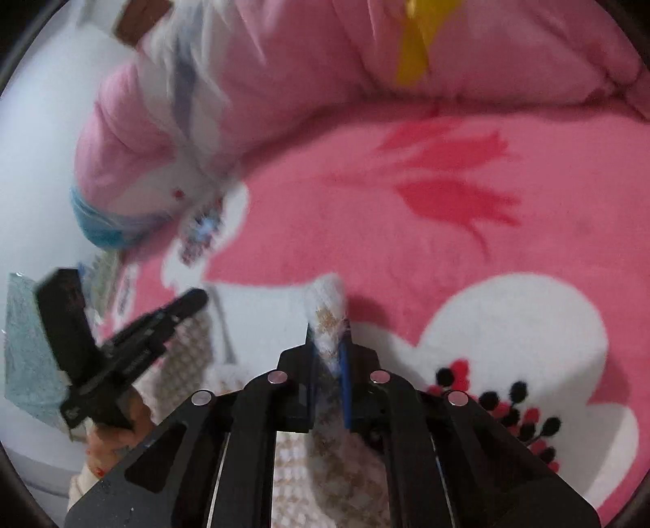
Query: I want to know how far the point at (334,351) is from the camera.
A: 2.3 inches B: 4.3 inches C: 8.1 inches
Result: B: 4.3 inches
Query: Tell me the distance between the camera and the point at (256,454).
A: 1.9 inches B: 3.4 inches C: 0.6 inches D: 1.1 inches
Result: A: 1.9 inches
Query: Report the depth value at the point at (302,366).
A: 3.6 inches B: 6.4 inches
Result: A: 3.6 inches
